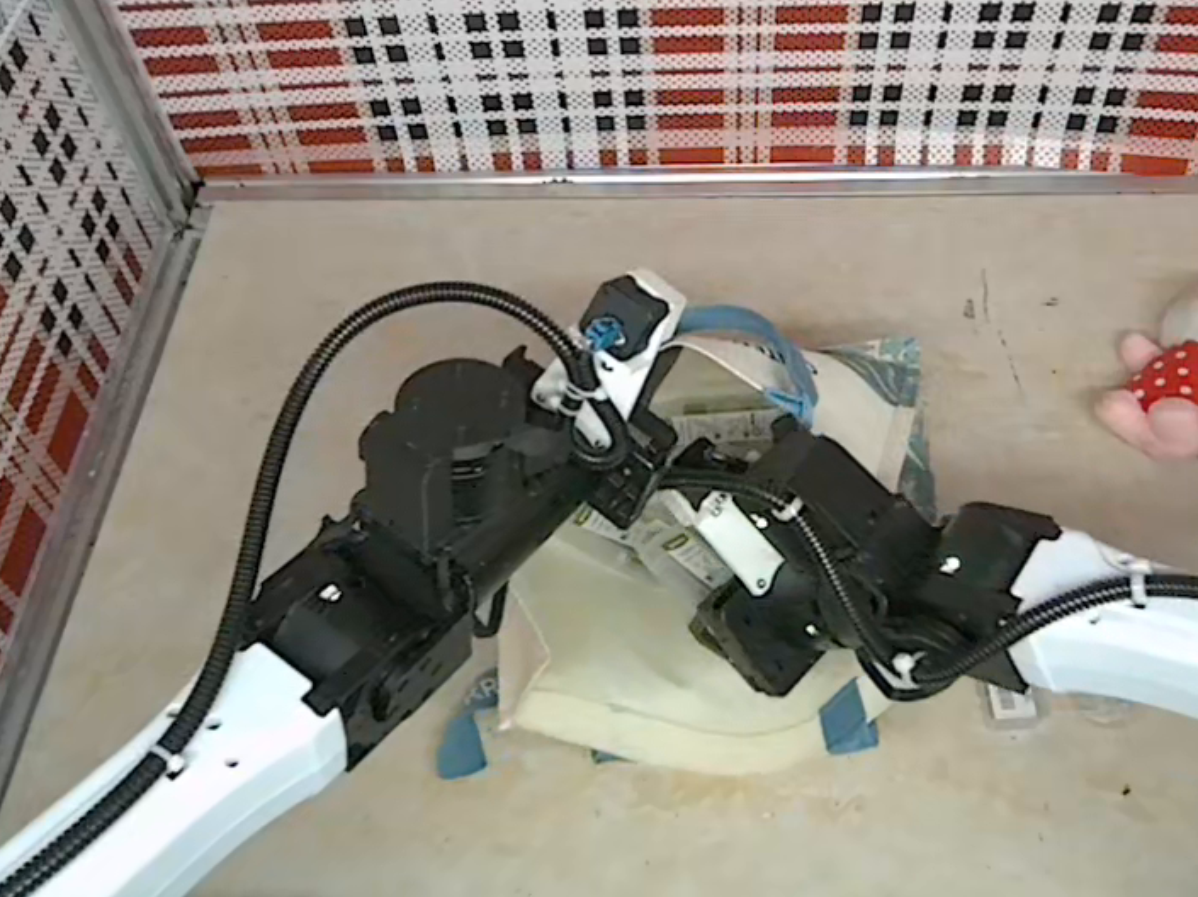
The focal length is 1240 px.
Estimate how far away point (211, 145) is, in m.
1.235
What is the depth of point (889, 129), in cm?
126.9
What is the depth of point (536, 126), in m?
1.256
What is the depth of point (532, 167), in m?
1.287
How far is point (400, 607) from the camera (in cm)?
55.6
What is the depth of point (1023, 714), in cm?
88.3
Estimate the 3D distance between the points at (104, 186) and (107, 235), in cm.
4.6
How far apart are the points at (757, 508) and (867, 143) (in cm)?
70.8
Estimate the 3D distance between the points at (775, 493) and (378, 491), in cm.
19.9
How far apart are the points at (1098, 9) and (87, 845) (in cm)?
101.6
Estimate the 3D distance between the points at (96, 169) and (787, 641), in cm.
81.2
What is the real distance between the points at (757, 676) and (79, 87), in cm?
82.2
